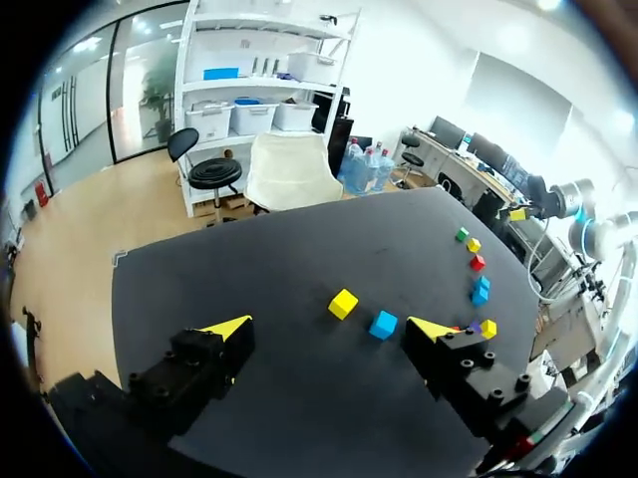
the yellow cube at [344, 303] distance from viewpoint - 302 mm
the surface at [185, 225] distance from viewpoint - 1321 mm
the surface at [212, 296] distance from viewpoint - 282 mm
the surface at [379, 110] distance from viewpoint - 2190 mm
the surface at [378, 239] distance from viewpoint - 475 mm
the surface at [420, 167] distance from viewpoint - 3242 mm
